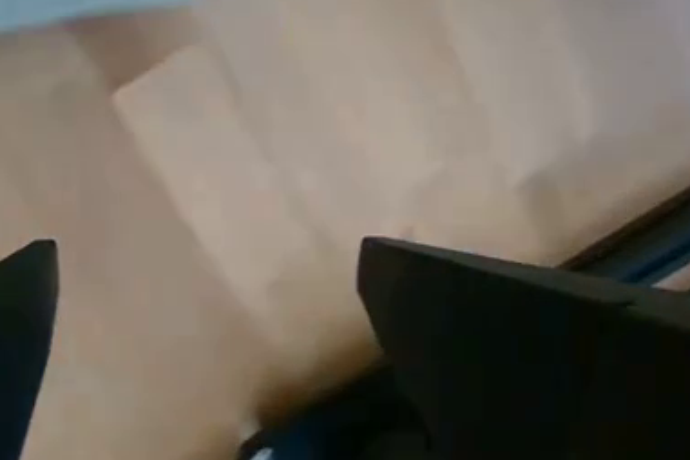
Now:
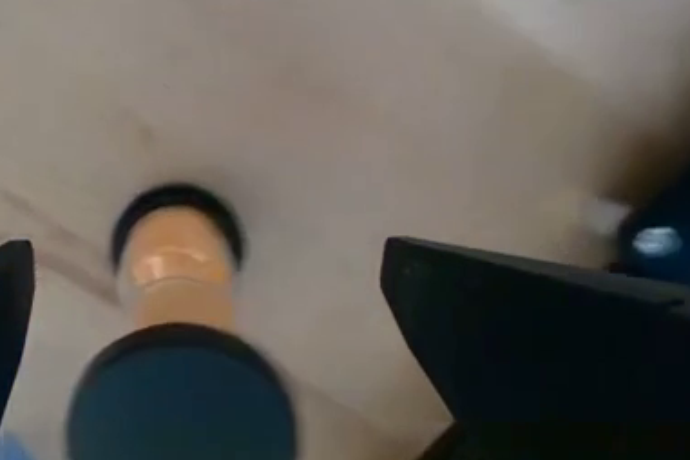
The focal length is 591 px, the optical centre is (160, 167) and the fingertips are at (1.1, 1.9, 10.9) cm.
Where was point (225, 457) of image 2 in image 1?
out of view
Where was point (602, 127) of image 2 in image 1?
[262, 370]
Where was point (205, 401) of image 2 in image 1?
out of view
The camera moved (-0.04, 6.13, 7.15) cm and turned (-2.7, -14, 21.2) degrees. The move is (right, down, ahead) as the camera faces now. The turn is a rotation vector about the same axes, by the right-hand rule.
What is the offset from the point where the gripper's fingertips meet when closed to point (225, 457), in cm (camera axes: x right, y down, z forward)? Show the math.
In image 1: out of view, so can't triangulate
Estimated depth ≈ 10.6 cm
Right of the camera = (x - centre x) · depth / focal length = (225 - 160) · 10.6 / 591 = 1.2 cm
Down from the camera = (y - centre y) · depth / focal length = (457 - 167) · 10.6 / 591 = 5.2 cm
Offset = (right, down, depth) - fingertips = (1.2, 5.2, 10.6) - (1.1, 1.9, 10.9) = (0.1, 3.3, -0.3) cm
Between the fingers? no
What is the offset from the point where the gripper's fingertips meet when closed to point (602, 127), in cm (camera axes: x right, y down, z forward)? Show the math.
In image 1: (262, 370)
Lens distortion: small
Corrected for the turn = (262, 370) rotated by (2.7, 14, -21.2) degrees = (484, 275)
Shift in y = 275 - 127 = 148 px
Pixels from centre = 275 - 167 = 108 px
Depth = (focal length · move down - pixels from centre · move ahead) / shift = (591 · 6.13 - 108 · 7.15) / 148 = (3622.83 - 772.2) / 148 = 2850.63 / 148 = 19.3 cm
Right of the camera ≈ 14.6 cm
Down from the camera ≈ -1.3 cm
Offset = (right, down, depth) - fingertips = (14.6, -1.3, 19.3) - (1.1, 1.9, 10.9) = (13.5, -3.2, 8.4) cm
Between the fingers? no
